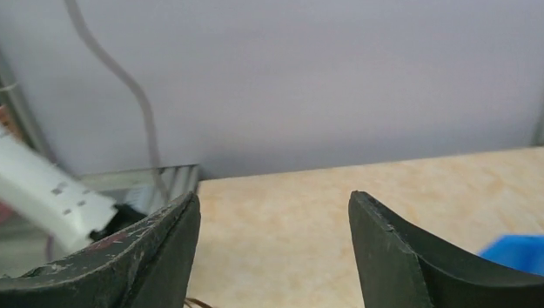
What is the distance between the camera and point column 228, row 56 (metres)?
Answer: It's 0.669 m away.
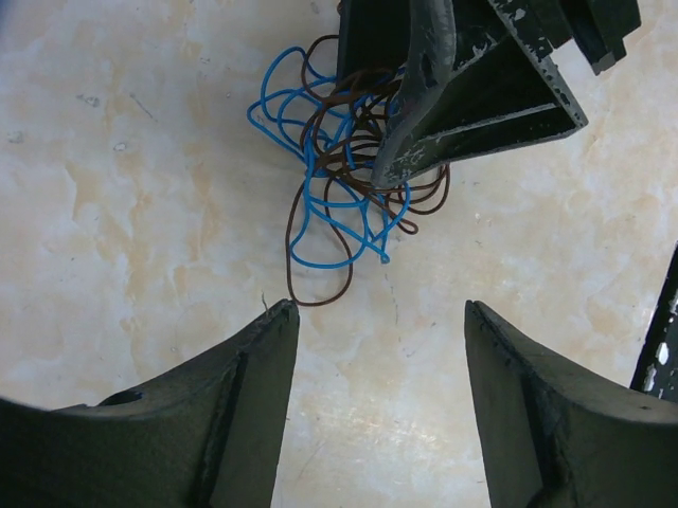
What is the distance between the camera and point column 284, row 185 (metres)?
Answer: It's 0.231 m away.
